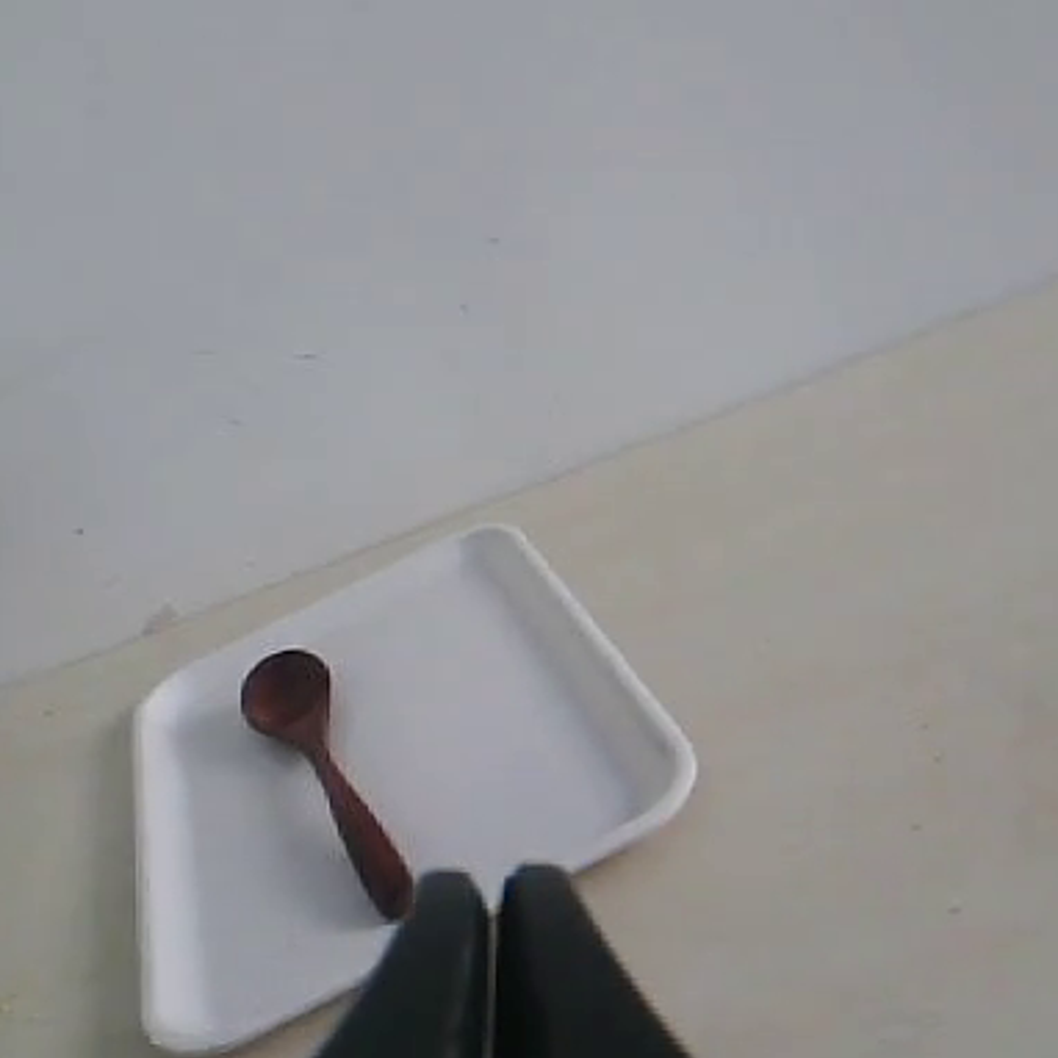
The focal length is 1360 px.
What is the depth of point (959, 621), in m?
0.471
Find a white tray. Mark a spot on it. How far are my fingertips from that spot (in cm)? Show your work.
Where the fingertips would meet: pixel (492, 963), depth ≈ 12.0 cm
White tray: pixel (499, 735), depth ≈ 51.4 cm
Ahead = object depth - fingertip depth = 51.4 - 12.0 = 39.4 cm
Right of the fingertips ≈ 0.1 cm
Down from the fingertips ≈ 1.9 cm
Distance = sqrt(ahead^2 + right^2 + down^2) = sqrt(39.4^2 + 0.1^2 + 1.9^2) = 39.4 cm
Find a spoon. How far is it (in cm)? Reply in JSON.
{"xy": [286, 693], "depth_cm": 57.3}
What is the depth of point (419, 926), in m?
0.102
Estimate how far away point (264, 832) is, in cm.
51.8
